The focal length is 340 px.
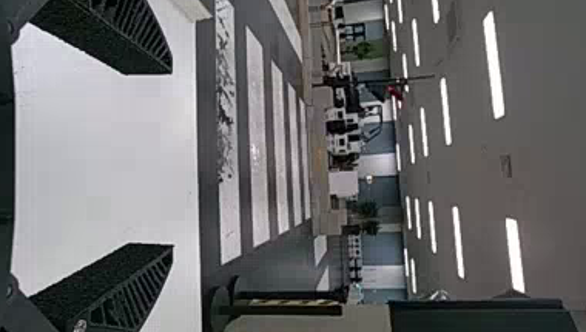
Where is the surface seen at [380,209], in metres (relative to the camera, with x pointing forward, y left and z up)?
(15.482, -4.019, -1.987)

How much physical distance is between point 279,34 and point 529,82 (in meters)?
3.260

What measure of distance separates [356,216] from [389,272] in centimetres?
288.6

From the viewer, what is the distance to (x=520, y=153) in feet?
11.315

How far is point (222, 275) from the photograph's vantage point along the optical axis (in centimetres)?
258.3

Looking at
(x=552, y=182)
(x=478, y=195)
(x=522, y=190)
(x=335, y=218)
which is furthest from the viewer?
(x=335, y=218)

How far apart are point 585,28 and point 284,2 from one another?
409.2 cm

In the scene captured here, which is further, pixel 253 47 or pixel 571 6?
pixel 253 47

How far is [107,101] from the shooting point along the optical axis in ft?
1.545

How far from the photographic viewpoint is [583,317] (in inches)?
93.87

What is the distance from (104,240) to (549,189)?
3556 mm

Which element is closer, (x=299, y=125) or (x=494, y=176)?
(x=494, y=176)

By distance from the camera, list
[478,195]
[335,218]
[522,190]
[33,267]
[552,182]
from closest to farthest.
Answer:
[33,267], [552,182], [522,190], [478,195], [335,218]

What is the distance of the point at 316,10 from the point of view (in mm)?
7103

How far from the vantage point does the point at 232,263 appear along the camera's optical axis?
274.5 cm

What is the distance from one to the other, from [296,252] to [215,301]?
112.92 inches

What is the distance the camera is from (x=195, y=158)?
0.706 m

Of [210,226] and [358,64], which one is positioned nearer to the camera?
[210,226]

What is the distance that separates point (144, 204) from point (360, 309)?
2.606m

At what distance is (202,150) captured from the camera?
7.794 ft

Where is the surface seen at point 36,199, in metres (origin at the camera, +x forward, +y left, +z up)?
(0.364, 0.279, -0.037)

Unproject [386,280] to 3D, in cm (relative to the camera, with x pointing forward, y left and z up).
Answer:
(1541.1, -427.5, -522.8)

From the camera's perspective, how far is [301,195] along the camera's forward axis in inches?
227.58
